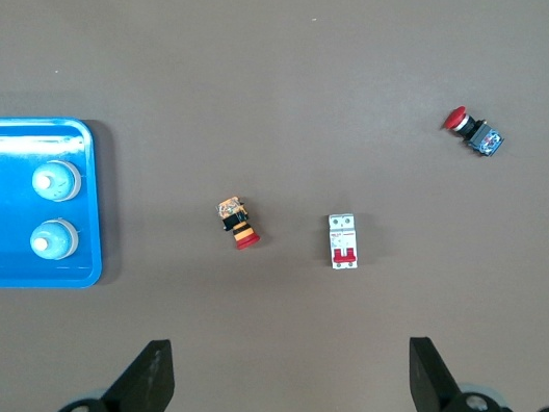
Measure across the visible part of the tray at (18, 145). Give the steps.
Real size ~ 26.4 cm
Opposite edges: (42, 118), (42, 287)
Size in pixels = 287 - 118 = 169 px
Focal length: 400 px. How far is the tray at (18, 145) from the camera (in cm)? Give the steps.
Depth = focal length * real size / size in pixels = 400 * 26.4 / 169 = 62.5 cm
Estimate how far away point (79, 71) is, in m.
0.614
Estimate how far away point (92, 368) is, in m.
0.672
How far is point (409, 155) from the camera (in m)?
0.604
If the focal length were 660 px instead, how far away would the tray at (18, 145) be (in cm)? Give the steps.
Depth = focal length * real size / size in pixels = 660 * 26.4 / 169 = 103.1 cm
